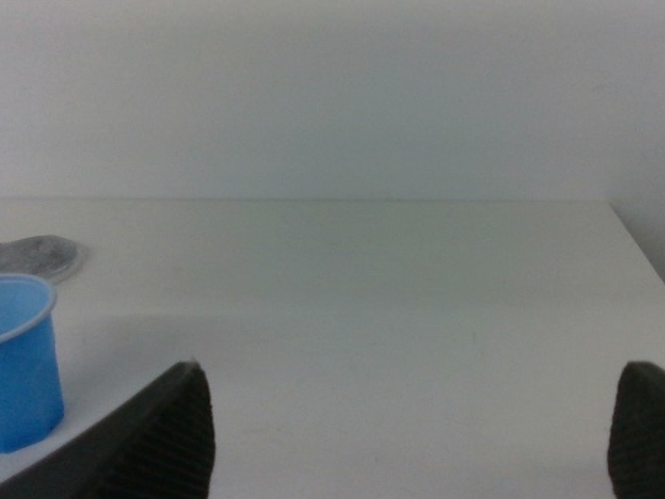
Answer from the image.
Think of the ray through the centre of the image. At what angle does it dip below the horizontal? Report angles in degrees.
27°.
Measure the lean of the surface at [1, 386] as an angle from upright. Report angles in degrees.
11°.
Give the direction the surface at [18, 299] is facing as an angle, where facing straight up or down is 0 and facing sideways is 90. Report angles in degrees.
60°.
